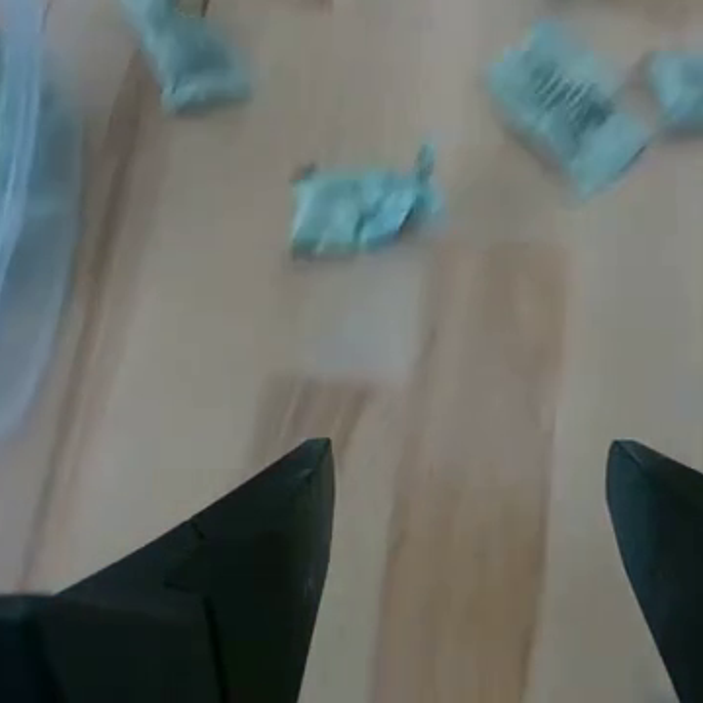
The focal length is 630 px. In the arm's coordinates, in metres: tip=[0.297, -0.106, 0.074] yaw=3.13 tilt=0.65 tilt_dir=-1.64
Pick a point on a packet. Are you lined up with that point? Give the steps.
Packet: pixel (362, 206)
Where the gripper would land if it went straight down: (442, 499)
Offset right in the image: about -0.024 m
Offset up in the image: about 0.086 m
Image right, in the arm's axes = (cos(yaw), sin(yaw)) = (cos(3.13), sin(3.13)) = (-1.000, 0.012)
Image up, in the arm's axes = (-sin(yaw), cos(yaw)) = (-0.012, -1.000)
Move = offset right * image right + offset up * image up = -0.024 * (-1.000, 0.012) + 0.086 * (-0.012, -1.000) = (0.023, -0.086) m
Target = tip + move = (0.297, -0.106) + (0.023, -0.086) = (0.320, -0.192) m
Distance to move = sqrt(0.023^2 + (-0.086)^2) = 0.089 m
Lined up (within 0.02 m)? 0.089 >= 0.02, so no
